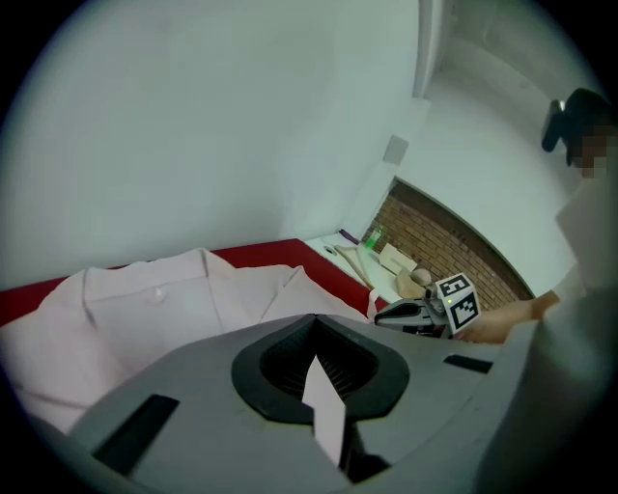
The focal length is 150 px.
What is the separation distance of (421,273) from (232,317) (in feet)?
2.197

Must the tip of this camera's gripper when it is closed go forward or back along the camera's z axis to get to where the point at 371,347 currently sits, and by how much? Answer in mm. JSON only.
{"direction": "back", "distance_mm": 51}

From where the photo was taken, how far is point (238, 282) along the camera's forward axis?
0.697ft

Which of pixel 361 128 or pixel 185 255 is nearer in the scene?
pixel 185 255

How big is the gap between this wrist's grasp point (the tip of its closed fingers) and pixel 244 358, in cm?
6.9

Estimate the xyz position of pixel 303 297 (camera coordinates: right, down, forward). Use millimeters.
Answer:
(-14, 97, 258)

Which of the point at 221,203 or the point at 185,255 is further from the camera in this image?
the point at 221,203

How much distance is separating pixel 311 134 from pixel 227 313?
385 millimetres

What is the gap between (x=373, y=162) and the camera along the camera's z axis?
86.0 cm

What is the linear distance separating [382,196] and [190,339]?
1.331 m

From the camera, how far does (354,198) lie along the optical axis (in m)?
0.968

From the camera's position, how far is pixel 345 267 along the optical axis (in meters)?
0.520

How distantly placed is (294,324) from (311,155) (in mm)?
381

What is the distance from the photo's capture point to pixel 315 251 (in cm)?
51.2

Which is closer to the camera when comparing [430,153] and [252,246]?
[252,246]

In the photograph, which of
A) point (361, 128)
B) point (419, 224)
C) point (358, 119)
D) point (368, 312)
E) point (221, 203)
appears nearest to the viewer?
point (221, 203)

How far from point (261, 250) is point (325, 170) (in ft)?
1.066

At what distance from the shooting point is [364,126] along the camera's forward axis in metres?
0.475

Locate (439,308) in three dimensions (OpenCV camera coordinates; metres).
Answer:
(0.228, 0.114, 0.199)

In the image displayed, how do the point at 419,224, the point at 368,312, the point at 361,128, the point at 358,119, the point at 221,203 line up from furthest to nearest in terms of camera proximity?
the point at 419,224 > the point at 361,128 > the point at 358,119 > the point at 368,312 > the point at 221,203

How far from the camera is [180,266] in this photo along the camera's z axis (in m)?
0.166

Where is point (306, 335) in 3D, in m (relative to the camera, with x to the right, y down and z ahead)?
(-0.004, 0.063, 0.093)

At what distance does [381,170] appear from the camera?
104.1 cm

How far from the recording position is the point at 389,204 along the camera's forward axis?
123.9 cm

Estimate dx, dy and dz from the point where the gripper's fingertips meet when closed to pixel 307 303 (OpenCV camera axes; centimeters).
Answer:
(-1.5, 5.2, 14.1)

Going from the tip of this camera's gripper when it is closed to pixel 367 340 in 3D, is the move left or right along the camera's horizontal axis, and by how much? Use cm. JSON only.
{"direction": "right", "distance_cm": 2.1}

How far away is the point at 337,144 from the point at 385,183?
0.855 m
